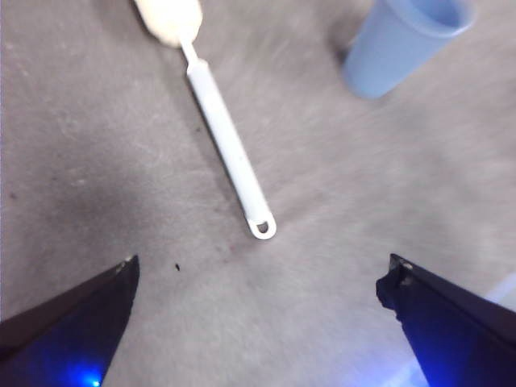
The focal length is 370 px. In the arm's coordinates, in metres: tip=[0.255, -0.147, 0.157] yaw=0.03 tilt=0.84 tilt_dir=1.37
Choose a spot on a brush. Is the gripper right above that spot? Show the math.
Brush: at (230, 152)
Where the gripper would land: (212, 321)
Gap right in the picture ≈ 0.006 m
Gap up in the picture ≈ 0.130 m
Picture right, in the arm's axes = (cos(yaw), sin(yaw)) = (cos(0.03), sin(0.03)) = (1.000, 0.030)
Picture up, in the arm's axes = (-sin(yaw), cos(yaw)) = (-0.030, 1.000)
Move = gap right × picture right + gap up × picture up = 0.006 × (1.000, 0.030) + 0.130 × (-0.030, 1.000) = (0.002, 0.130) m
Goal = tip + move = (0.255, -0.147) + (0.002, 0.130) = (0.257, -0.017) m
Length of the move = √(0.002² + 0.130²) = 0.130 m
Lined up (within 0.02 m)? 0.130 ≥ 0.02, so no
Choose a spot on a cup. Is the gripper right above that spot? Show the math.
Cup: at (396, 48)
Where the gripper would land: (212, 321)
Gap right in the picture ≈ 0.140 m
Gap up in the picture ≈ 0.223 m
Picture right, in the arm's axes = (cos(yaw), sin(yaw)) = (cos(0.03), sin(0.03)) = (1.000, 0.030)
Picture up, in the arm's axes = (-sin(yaw), cos(yaw)) = (-0.030, 1.000)
Move = gap right × picture right + gap up × picture up = 0.140 × (1.000, 0.030) + 0.223 × (-0.030, 1.000) = (0.133, 0.227) m
Goal = tip + move = (0.255, -0.147) + (0.133, 0.227) = (0.388, 0.080) m
Length of the move = √(0.133² + 0.227²) = 0.263 m
Lined up (within 0.02 m)? 0.263 ≥ 0.02, so no
